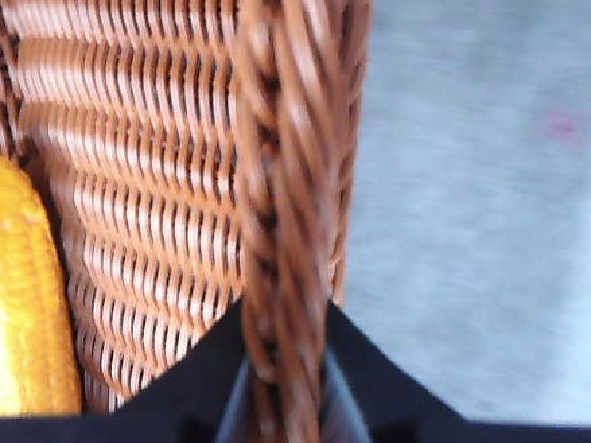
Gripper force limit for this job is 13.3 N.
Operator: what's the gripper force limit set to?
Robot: The gripper force limit is 13.3 N.
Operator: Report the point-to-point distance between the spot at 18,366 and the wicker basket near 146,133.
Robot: 9 cm or so.
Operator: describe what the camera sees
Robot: A close-up of a woven basket with a braided rim, a bumpy yellow object inside it on the left, and a blurry pale grey surface to the right.
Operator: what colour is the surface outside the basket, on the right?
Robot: It's a pale bluish grey.
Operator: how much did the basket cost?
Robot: Can't tell from the photo.
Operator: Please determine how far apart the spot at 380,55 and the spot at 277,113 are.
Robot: I'd say 12 cm.
